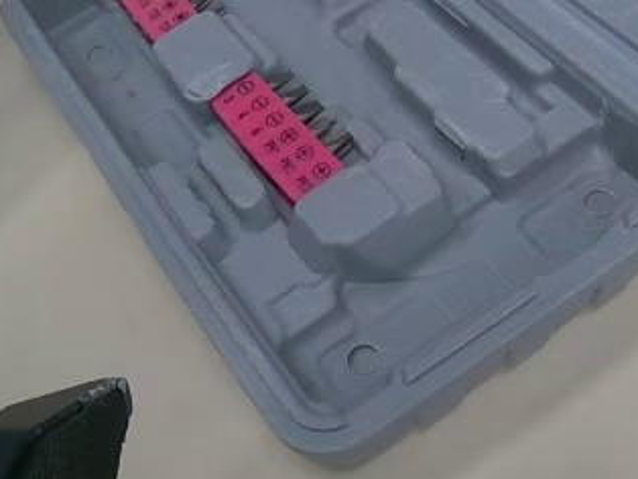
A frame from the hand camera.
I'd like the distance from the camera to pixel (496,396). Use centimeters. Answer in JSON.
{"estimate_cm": 18.0}
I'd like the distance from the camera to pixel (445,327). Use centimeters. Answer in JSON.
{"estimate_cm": 18.5}
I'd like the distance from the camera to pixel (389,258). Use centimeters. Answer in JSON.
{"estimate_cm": 19.7}
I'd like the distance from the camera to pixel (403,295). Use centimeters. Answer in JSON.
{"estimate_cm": 19.3}
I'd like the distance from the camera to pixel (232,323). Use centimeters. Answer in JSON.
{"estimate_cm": 18.3}
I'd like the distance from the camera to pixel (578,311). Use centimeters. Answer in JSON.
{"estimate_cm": 18.0}
